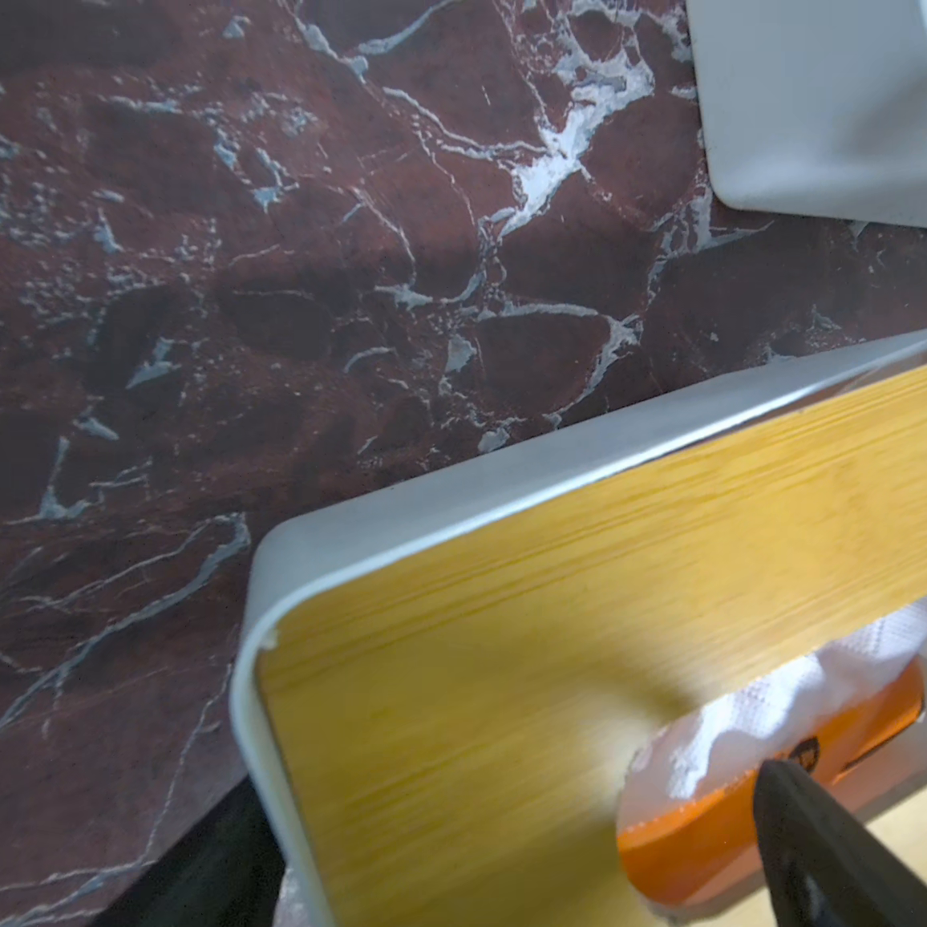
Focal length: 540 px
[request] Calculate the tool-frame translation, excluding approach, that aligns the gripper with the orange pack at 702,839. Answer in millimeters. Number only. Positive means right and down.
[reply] (+39, +29)
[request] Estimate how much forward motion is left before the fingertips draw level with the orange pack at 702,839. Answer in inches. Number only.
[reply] 0.3
